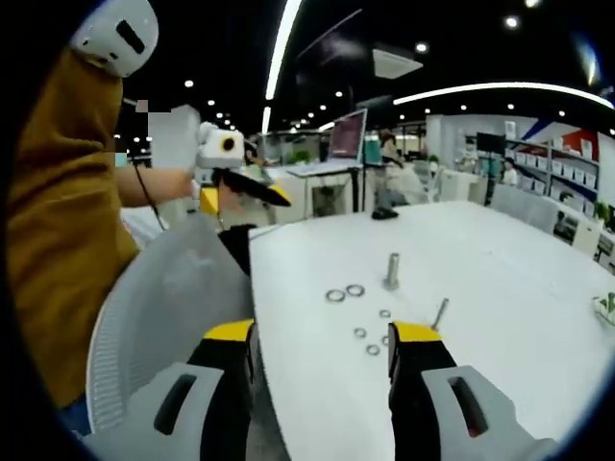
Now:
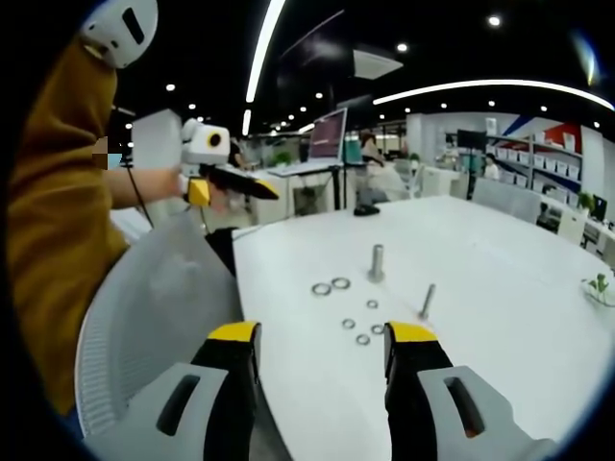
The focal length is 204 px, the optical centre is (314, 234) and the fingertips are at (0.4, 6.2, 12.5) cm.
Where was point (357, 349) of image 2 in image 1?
[367, 358]
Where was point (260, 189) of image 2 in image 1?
[274, 195]
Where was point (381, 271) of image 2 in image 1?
[395, 279]
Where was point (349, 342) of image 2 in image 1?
[359, 351]
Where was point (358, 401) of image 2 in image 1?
[363, 406]
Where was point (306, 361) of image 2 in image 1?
[315, 367]
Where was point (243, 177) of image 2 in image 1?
[257, 182]
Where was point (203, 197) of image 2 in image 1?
[212, 207]
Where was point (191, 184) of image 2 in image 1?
[202, 192]
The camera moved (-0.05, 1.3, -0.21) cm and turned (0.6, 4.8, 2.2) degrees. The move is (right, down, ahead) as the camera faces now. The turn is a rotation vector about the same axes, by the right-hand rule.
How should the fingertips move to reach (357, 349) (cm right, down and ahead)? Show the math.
Same point in image 1: (367, 358)
Lens distortion: too large to triangulate
Estimated depth ≈ 22.4 cm
Right of the camera ≈ 5.4 cm
Down from the camera ≈ 14.5 cm
Offset = (right, down, depth) - fingertips = (5.4, 14.5, 22.4) - (0.4, 6.2, 12.5) = (5.0, 8.3, 9.9) cm
Between the fingers? no
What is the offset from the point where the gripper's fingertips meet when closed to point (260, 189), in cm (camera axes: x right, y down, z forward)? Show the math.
Same point in image 1: (274, 195)
Lens distortion: small
Corrected for the turn = (274, 195) rotated by (-0.6, -4.8, -2.2) degrees = (255, 198)
Disparity in y = 198 - 189 = 9 px, too small to triangulate
Estimated depth ≈ 29.5 cm
Right of the camera ≈ -8.1 cm
Down from the camera ≈ -6.7 cm
Offset = (right, down, depth) - fingertips = (-8.1, -6.7, 29.5) - (0.4, 6.2, 12.5) = (-8.5, -12.9, 17.0) cm
Between the fingers? no
